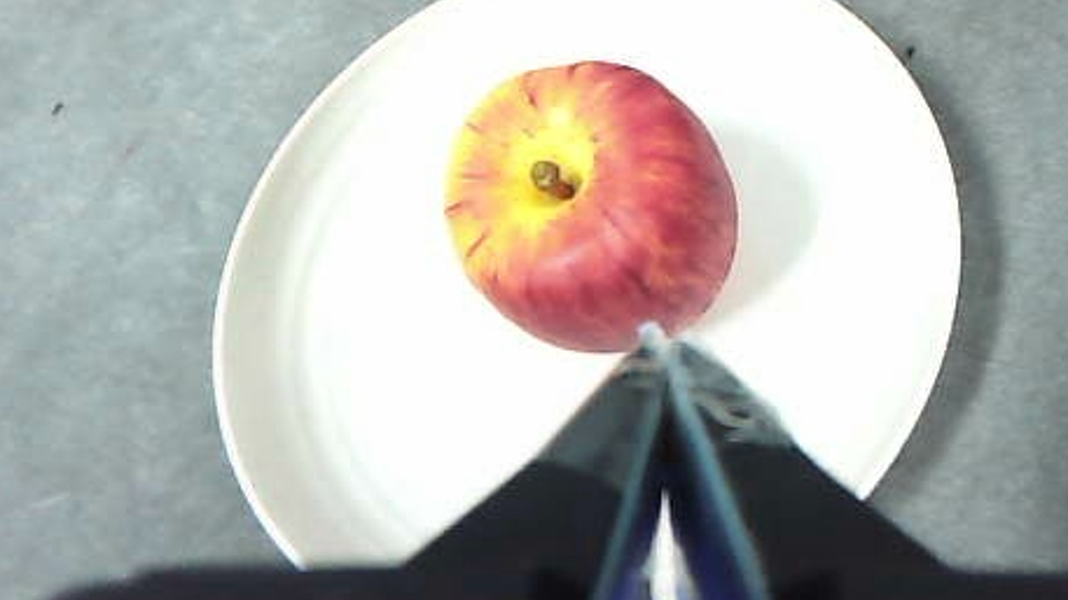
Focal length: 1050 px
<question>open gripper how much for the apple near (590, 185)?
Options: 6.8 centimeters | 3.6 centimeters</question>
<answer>6.8 centimeters</answer>
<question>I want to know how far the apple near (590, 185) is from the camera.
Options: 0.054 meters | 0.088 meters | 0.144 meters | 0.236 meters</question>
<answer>0.236 meters</answer>
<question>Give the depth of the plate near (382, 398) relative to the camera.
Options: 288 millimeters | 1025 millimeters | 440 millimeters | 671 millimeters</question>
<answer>288 millimeters</answer>
